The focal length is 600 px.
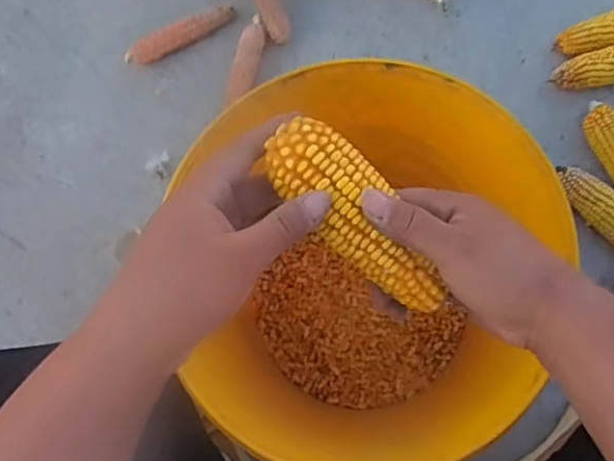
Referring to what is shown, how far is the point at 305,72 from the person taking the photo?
44.8cm

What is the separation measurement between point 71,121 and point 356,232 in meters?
0.619

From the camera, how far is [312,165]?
0.993ft

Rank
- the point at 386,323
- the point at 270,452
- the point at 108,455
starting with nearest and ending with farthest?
the point at 108,455
the point at 270,452
the point at 386,323

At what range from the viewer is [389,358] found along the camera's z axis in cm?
66.9

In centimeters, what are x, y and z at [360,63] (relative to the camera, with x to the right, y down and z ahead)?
(4.1, -12.4, 44.5)

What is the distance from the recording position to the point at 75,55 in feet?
2.724

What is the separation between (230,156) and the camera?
0.308 metres

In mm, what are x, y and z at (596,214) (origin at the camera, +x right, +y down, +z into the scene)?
(356, -19, 699)

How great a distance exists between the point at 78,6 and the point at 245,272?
705 millimetres

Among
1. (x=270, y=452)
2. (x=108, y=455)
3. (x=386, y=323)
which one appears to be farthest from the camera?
(x=386, y=323)

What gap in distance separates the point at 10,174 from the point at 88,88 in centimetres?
14.5

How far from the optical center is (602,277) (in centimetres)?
70.3

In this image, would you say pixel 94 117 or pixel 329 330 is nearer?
pixel 329 330

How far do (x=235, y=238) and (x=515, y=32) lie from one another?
2.175ft

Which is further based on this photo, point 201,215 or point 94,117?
point 94,117

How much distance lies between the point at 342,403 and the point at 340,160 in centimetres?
43.6

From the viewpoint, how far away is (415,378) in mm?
670

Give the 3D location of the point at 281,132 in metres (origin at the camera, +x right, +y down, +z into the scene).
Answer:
(-0.012, -0.050, 0.311)

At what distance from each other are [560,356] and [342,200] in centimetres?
13.6

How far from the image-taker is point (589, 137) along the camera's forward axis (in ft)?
2.400

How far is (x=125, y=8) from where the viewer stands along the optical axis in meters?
0.847

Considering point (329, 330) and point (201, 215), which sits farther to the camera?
point (329, 330)
